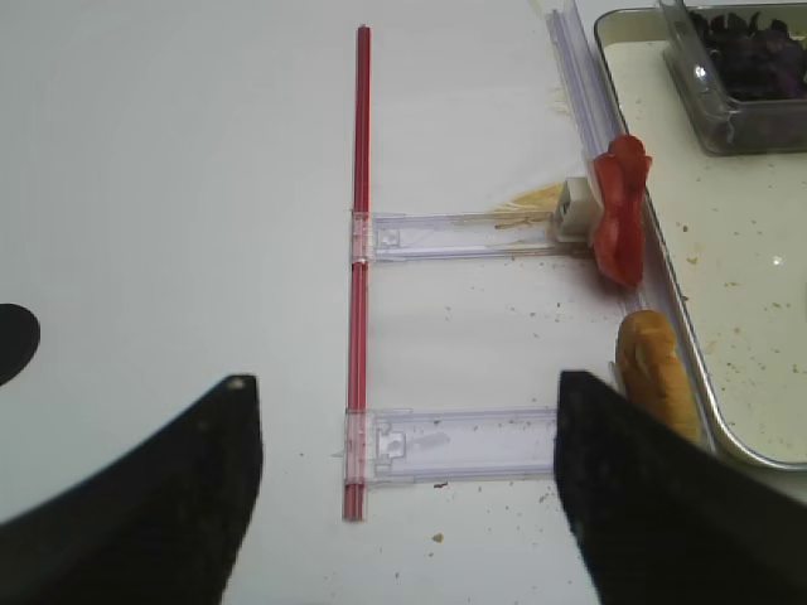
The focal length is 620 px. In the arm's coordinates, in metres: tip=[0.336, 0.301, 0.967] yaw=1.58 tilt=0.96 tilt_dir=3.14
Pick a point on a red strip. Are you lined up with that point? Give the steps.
Red strip: at (357, 374)
Where the gripper would land if lowered straight down: (400, 577)
Gap right in the image ≈ -0.024 m
Gap up in the image ≈ 0.104 m
Image right, in the arm's axes = (cos(yaw), sin(yaw)) = (cos(1.58), sin(1.58)) = (-0.009, 1.000)
Image up, in the arm's axes = (-sin(yaw), cos(yaw)) = (-1.000, -0.009)
Move = gap right × image right + gap up × image up = -0.024 × (-0.009, 1.000) + 0.104 × (-1.000, -0.009) = (-0.104, -0.025) m
Goal = tip + move = (0.336, 0.301) + (-0.104, -0.025) = (0.232, 0.276) m
Distance to move = √((-0.104)² + (-0.025)²) = 0.107 m
Lined up (within 0.02 m)? 0.107 ≥ 0.02, so no
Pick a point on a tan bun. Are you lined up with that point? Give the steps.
Tan bun: at (651, 368)
Where the gripper would land if lowered straight down: (400, 577)
Gap right in the image ≈ 0.105 m
Gap up in the image ≈ 0.066 m
Image right, in the arm's axes = (cos(yaw), sin(yaw)) = (cos(1.58), sin(1.58)) = (-0.009, 1.000)
Image up, in the arm's axes = (-sin(yaw), cos(yaw)) = (-1.000, -0.009)
Move = gap right × image right + gap up × image up = 0.105 × (-0.009, 1.000) + 0.066 × (-1.000, -0.009) = (-0.067, 0.104) m
Goal = tip + move = (0.336, 0.301) + (-0.067, 0.104) = (0.269, 0.405) m
Distance to move = √((-0.067)² + 0.104²) = 0.124 m
Lined up (within 0.02 m)? 0.124 ≥ 0.02, so no
